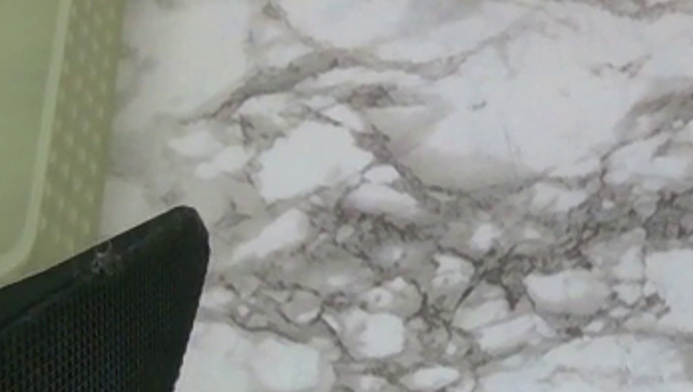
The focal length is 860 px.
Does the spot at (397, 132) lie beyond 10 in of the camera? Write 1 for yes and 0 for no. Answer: 1
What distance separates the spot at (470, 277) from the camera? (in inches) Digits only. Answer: 16.4
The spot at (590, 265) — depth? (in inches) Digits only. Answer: 16.2
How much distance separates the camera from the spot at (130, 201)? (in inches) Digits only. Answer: 17.9
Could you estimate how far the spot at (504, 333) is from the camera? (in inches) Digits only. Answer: 15.9
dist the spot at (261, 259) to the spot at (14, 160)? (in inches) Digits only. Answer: 5.6
